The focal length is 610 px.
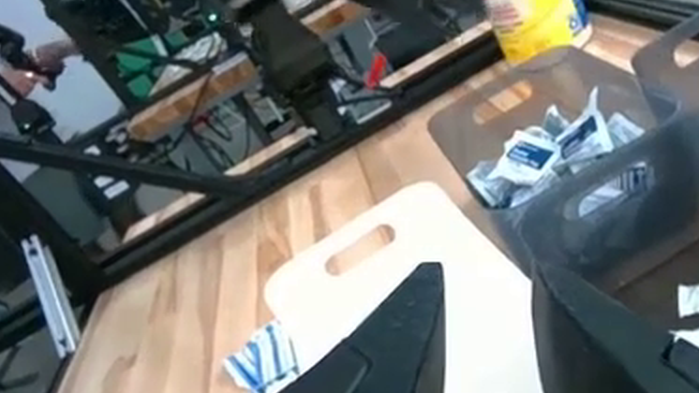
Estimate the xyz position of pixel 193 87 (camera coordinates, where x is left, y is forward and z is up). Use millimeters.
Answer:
(443, 1862, 321)

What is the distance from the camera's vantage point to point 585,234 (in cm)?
34.4

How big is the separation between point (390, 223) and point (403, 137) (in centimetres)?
30.7

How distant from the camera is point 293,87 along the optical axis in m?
0.741

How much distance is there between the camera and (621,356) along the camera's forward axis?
0.222 ft

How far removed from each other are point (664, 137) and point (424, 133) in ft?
1.290

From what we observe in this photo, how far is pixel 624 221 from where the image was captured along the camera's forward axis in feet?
1.131

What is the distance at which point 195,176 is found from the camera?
0.802 metres

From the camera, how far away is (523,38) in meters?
0.665

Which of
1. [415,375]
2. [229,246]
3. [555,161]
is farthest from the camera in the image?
[229,246]

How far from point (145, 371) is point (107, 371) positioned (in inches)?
2.58

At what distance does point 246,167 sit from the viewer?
3.025ft

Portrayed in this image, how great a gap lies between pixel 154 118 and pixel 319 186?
4.033ft

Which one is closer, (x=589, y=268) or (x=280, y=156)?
(x=589, y=268)

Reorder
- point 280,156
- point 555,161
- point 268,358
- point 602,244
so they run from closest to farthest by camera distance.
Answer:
point 602,244
point 555,161
point 268,358
point 280,156

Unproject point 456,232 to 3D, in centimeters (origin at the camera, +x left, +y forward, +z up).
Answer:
(-6.5, 36.6, -2.2)

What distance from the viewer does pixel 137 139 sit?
186.3 cm

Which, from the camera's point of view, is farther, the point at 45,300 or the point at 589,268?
the point at 45,300

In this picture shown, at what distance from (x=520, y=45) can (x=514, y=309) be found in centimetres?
46.8

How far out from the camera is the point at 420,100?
779mm

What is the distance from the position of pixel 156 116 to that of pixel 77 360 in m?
1.232

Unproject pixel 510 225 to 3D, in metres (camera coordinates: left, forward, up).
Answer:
(-0.092, 0.339, -0.016)

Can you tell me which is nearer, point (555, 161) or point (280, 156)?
point (555, 161)
